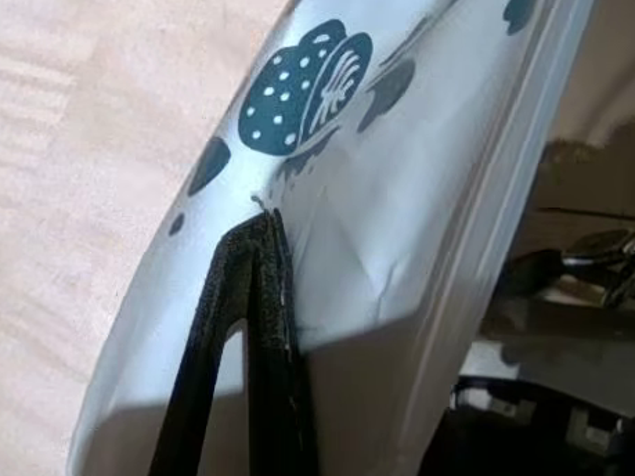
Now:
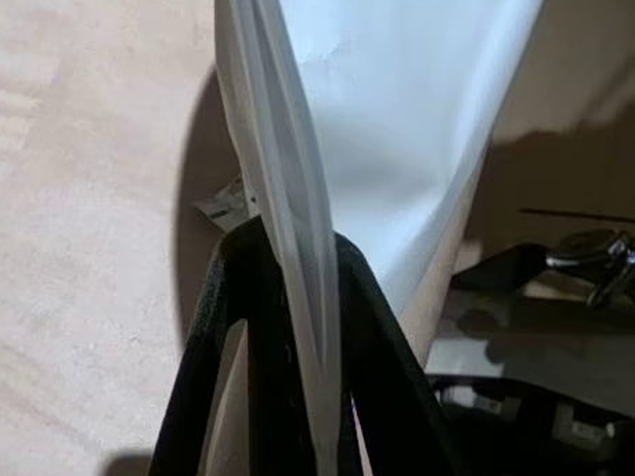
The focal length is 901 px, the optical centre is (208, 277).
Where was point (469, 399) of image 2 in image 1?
[484, 401]
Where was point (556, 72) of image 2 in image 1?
[581, 82]
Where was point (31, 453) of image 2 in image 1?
[60, 405]
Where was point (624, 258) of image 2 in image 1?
out of view
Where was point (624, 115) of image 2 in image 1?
out of view
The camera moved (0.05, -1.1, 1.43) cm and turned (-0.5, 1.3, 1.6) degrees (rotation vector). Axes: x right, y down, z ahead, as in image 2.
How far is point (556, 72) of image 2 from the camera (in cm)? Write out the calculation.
Match in image 1: (581, 82)
Lens distortion: small
Without the rotation = (581, 82) rotated by (0.5, -1.3, -1.6) degrees = (552, 66)
Parallax in y = 66 - 72 = -6 px, too small to triangulate
Estimated depth: about 116.5 cm
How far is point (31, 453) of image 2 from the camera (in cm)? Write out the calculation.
Match in image 1: (60, 405)
Lens distortion: small
Without the rotation = (60, 405) rotated by (0.5, -1.3, -1.6) degrees = (43, 402)
Parallax in y = 402 - 453 = -51 px
Pixels from centre = 402 - 277 = 125 px
Depth = (focal length * move down - pixels from centre * move ahead) / parallax = (901 * (-1.1) - 125 * 1.43) / (-51) = (-991.1 - 178.75) / (-51) = -1169.85 / (-51) = 22.9 cm
